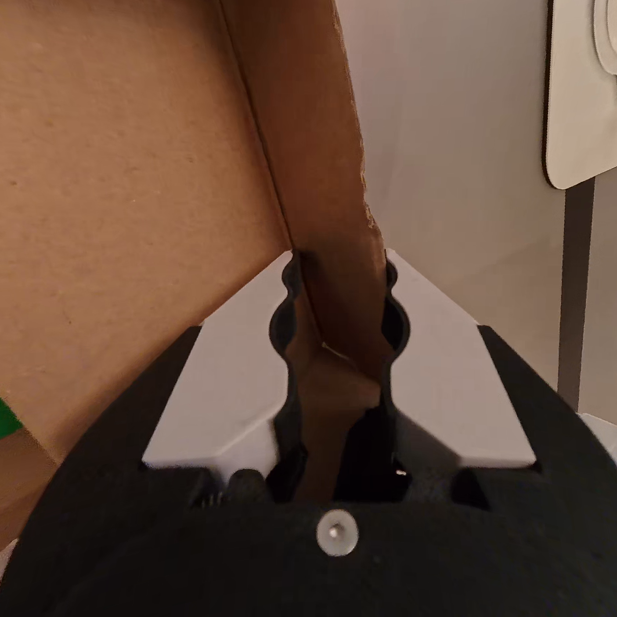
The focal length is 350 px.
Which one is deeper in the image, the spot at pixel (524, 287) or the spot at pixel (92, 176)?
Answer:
The spot at pixel (524, 287).
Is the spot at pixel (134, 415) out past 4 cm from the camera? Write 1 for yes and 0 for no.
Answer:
1
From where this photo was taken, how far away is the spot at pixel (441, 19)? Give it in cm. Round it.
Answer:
16 cm.
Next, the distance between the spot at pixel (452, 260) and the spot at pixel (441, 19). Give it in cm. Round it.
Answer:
13 cm.
